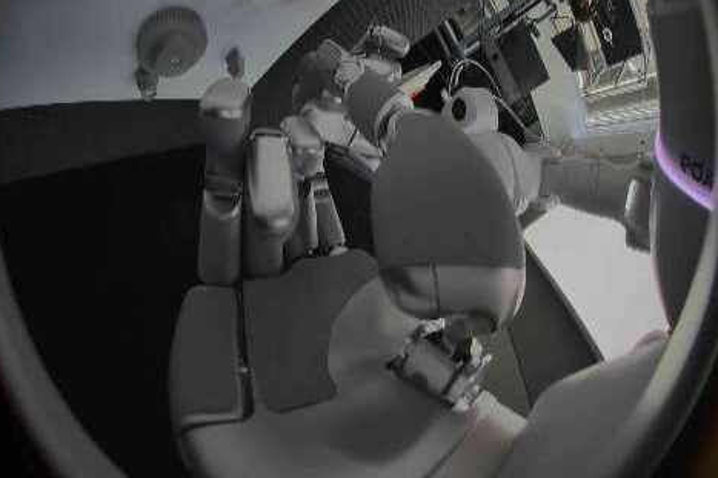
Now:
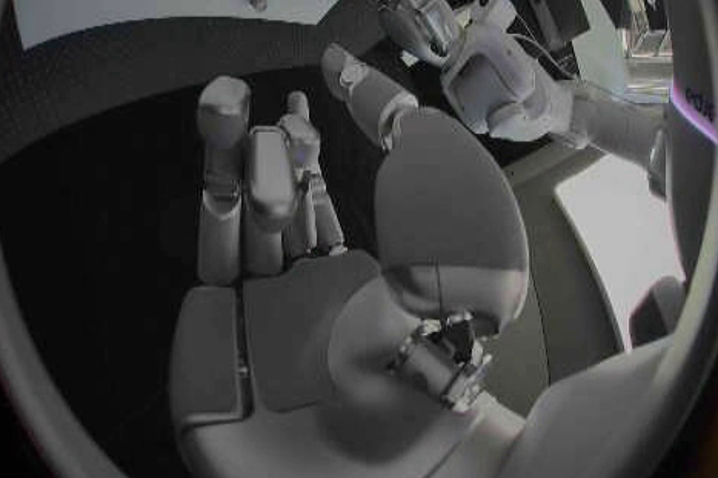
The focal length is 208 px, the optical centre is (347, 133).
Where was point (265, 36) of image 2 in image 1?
[178, 114]
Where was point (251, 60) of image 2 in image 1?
[169, 137]
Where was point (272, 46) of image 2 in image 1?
[192, 123]
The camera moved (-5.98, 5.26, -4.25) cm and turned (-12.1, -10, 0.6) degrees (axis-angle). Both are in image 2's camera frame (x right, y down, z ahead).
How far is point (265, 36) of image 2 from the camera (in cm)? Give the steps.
Match in image 1: (178, 114)
Lens distortion: too large to triangulate
Estimated depth ≈ 29.6 cm
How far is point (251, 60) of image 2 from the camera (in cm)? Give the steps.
Match in image 1: (169, 137)
Lens distortion: too large to triangulate
Estimated depth ≈ 33.5 cm
